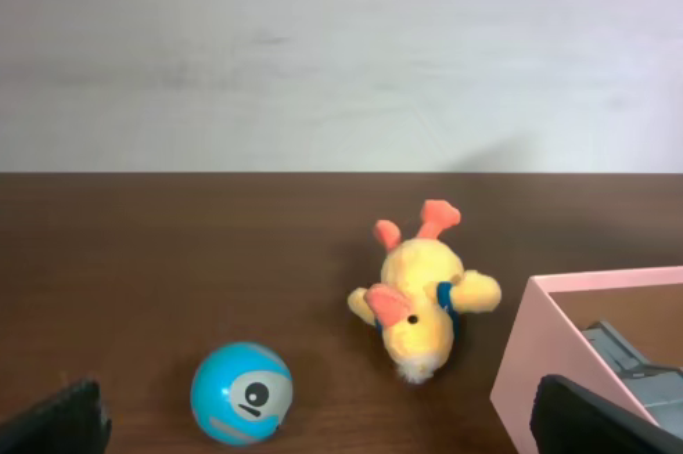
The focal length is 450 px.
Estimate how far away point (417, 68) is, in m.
0.558
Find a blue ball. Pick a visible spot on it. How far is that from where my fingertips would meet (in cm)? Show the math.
Where the fingertips would meet: at (320, 402), depth: about 9.5 cm
Blue ball: at (241, 389), depth: about 24.0 cm
Forward = object depth - fingertip depth = 24.0 - 9.5 = 14.5 cm
Right of the fingertips: about -4.3 cm
Down from the fingertips: about 4.4 cm
Total distance = sqrt(forward^2 + right^2 + down^2) = sqrt(14.5^2 + (-4.3)^2 + 4.4^2) = 15.8 cm
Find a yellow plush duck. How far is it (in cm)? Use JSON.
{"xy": [428, 291], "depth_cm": 32.7}
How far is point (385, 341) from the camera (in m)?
0.306
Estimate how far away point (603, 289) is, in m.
0.253
